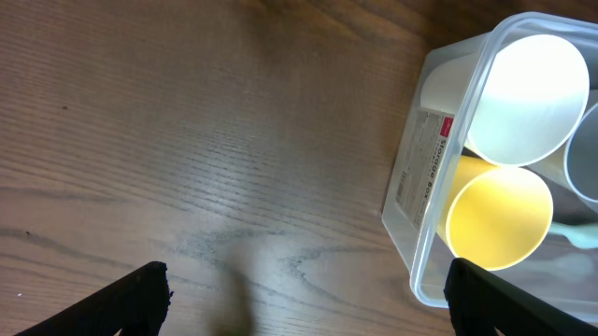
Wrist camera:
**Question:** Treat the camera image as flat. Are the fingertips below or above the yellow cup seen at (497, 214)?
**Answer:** below

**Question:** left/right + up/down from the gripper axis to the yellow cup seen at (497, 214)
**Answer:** 15.2 centimetres right; 6.2 centimetres down

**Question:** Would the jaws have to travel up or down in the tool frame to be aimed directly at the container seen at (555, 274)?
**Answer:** down

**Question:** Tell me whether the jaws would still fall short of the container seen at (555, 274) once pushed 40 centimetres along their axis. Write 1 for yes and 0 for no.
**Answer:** 0

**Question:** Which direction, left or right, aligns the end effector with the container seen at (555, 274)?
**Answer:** right

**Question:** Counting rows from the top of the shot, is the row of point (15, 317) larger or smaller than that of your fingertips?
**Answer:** larger

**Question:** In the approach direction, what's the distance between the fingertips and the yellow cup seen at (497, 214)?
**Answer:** ~12.3 centimetres

